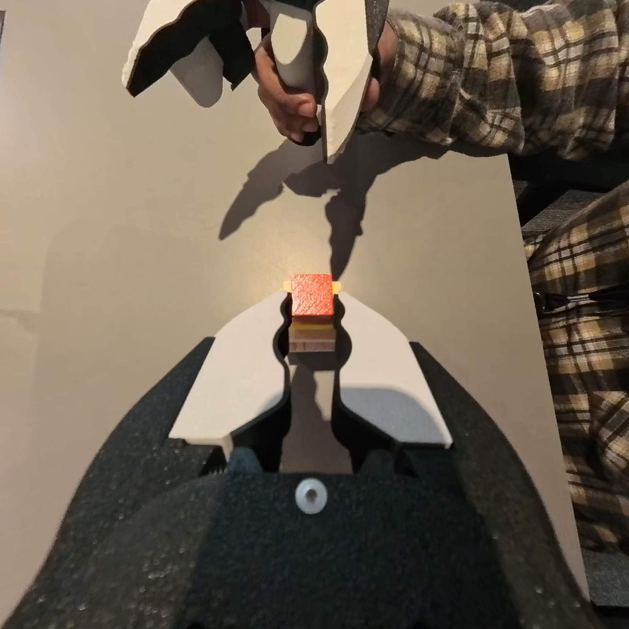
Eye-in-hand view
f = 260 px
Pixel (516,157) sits 32 cm from the camera.
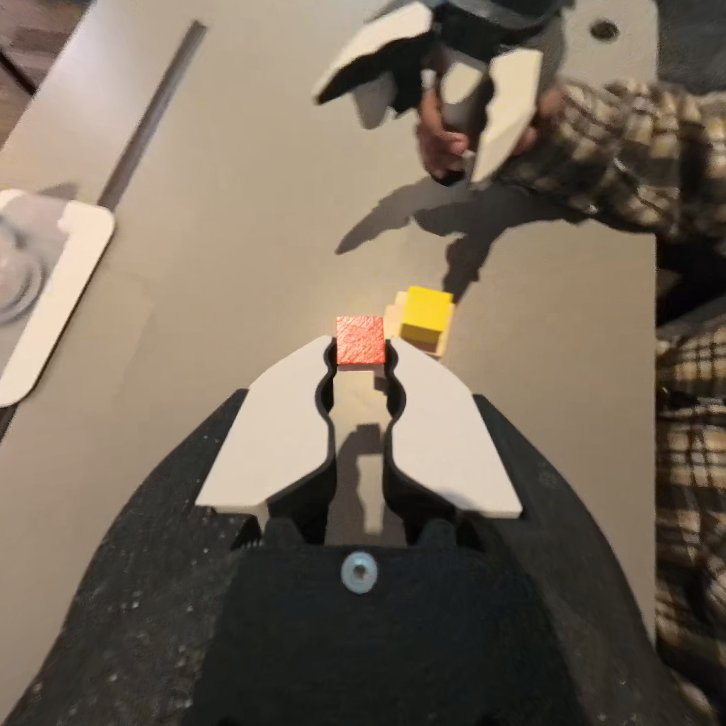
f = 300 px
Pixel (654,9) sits 39 cm from the camera.
